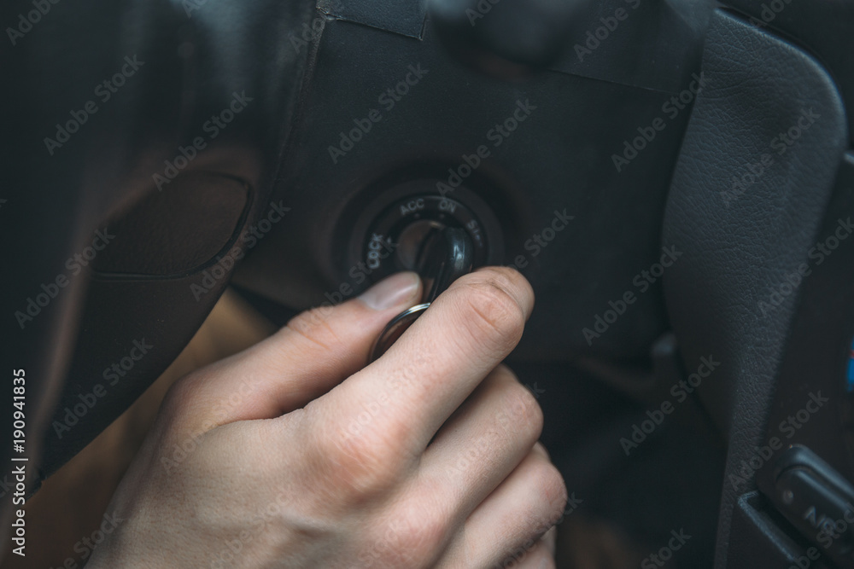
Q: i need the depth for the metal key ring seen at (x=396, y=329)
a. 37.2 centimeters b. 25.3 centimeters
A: b.
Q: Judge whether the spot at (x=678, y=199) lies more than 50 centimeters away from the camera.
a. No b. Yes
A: a.
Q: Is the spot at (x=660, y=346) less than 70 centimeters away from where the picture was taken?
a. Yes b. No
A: a.
